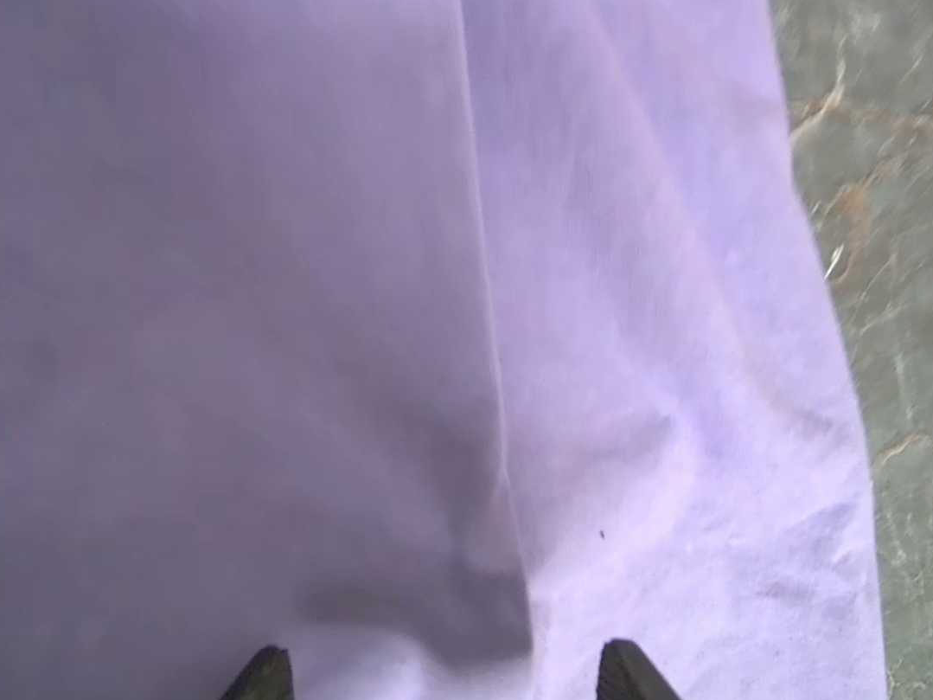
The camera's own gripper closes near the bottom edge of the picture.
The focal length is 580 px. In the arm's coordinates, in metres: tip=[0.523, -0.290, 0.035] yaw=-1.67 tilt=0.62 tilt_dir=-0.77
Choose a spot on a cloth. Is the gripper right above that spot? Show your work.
Cloth: pixel (220, 276)
Going straight down, the gripper lands at: (408, 649)
Offset right in the picture: about -0.033 m
Offset up in the picture: about 0.063 m
Picture right, in the arm's axes = (cos(yaw), sin(yaw)) = (cos(-1.67), sin(-1.67)) = (-0.099, -0.995)
Picture up, in the arm's axes = (-sin(yaw), cos(yaw)) = (0.995, -0.099)
Move = offset right * picture right + offset up * picture up = -0.033 * (-0.099, -0.995) + 0.063 * (0.995, -0.099) = (0.066, 0.027) m
New position = tip + move = (0.523, -0.290) + (0.066, 0.027) = (0.589, -0.263) m
Length of the move = sqrt(0.066^2 + 0.027^2) = 0.071 m
Lined up (within 0.02 m)? 0.071 >= 0.02, so no
